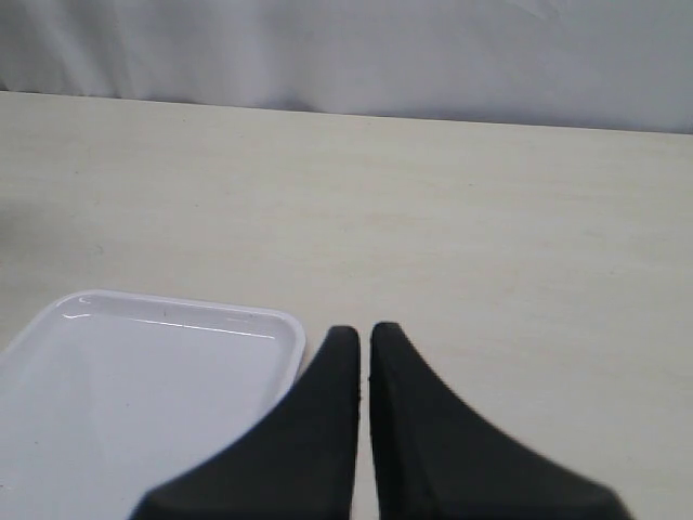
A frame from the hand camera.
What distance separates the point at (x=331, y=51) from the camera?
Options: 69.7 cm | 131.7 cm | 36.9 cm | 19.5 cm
69.7 cm
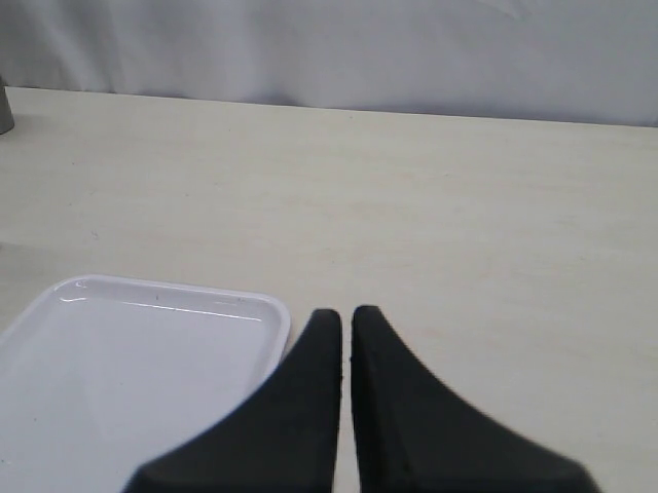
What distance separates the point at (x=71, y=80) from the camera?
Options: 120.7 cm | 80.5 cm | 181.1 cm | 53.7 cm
80.5 cm
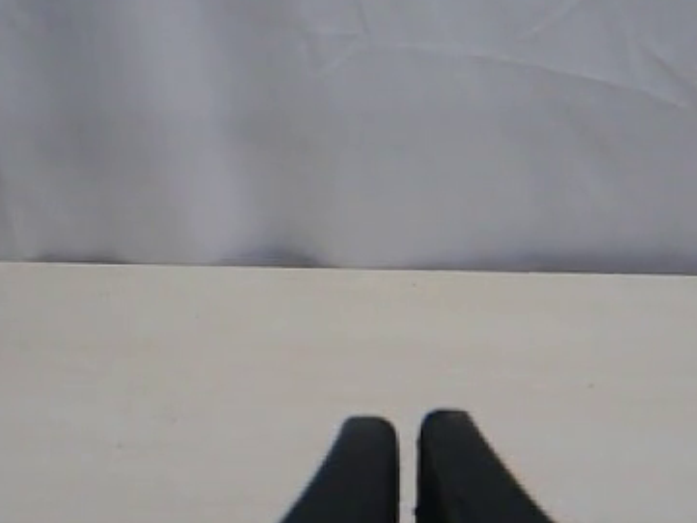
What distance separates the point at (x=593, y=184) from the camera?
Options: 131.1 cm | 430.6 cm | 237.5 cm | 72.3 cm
72.3 cm
